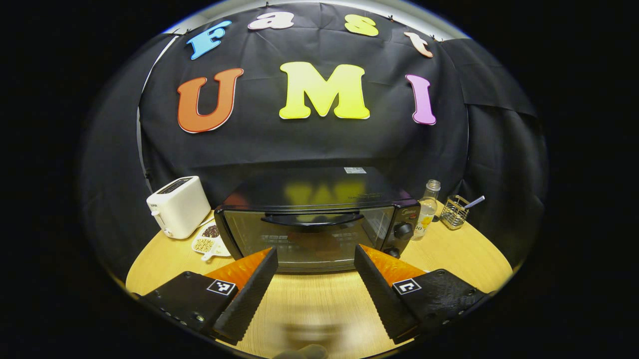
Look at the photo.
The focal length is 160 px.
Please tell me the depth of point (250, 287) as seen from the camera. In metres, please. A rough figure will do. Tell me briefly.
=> Point (250, 287) sits 0.07 m from the camera.
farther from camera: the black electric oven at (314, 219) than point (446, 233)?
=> no
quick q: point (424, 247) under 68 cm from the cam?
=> yes
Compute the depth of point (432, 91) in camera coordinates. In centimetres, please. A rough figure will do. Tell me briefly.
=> The distance between the lens and point (432, 91) is 53 cm.
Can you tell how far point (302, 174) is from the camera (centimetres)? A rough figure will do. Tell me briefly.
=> From the viewpoint of this photo, point (302, 174) is 36 cm away.
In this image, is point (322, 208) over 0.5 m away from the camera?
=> no
